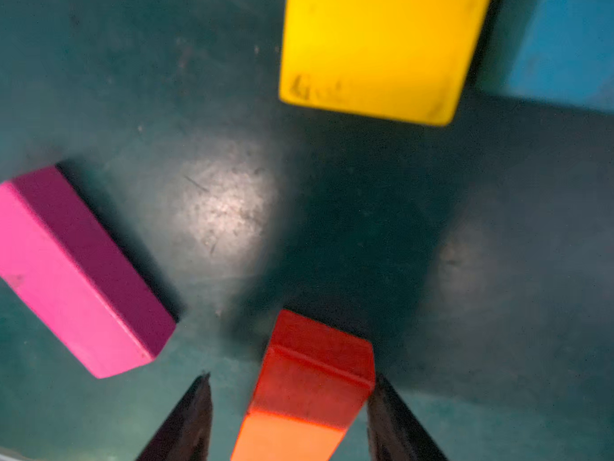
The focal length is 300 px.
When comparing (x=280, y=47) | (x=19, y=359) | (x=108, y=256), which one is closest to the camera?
(x=280, y=47)

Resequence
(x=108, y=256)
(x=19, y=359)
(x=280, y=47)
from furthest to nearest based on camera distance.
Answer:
(x=19, y=359) → (x=108, y=256) → (x=280, y=47)

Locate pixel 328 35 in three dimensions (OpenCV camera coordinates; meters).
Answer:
(0.003, -0.031, 0.051)

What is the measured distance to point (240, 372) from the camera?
10.7cm

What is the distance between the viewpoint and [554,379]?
0.093 metres

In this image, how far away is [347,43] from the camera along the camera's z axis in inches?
2.03

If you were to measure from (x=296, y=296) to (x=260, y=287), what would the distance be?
0.011 m

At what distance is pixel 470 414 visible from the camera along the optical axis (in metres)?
0.102

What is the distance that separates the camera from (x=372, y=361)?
89mm

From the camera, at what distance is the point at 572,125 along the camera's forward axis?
0.217 ft

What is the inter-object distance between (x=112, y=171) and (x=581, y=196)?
11.6 cm

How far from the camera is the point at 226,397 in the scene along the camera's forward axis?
0.374 ft

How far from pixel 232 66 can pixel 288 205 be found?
33 millimetres

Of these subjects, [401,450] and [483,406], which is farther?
[483,406]

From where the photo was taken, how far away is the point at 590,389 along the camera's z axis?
9.3 cm

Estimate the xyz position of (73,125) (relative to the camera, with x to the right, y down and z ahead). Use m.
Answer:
(-0.064, -0.027, 0.076)

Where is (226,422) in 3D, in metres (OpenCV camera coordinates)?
(-0.034, 0.074, 0.121)

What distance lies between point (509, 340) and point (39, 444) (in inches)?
8.88

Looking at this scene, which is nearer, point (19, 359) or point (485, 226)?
point (485, 226)

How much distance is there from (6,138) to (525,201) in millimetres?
138

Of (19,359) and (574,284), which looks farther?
(19,359)

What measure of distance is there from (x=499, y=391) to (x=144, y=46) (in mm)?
132

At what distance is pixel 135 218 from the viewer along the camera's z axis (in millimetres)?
86
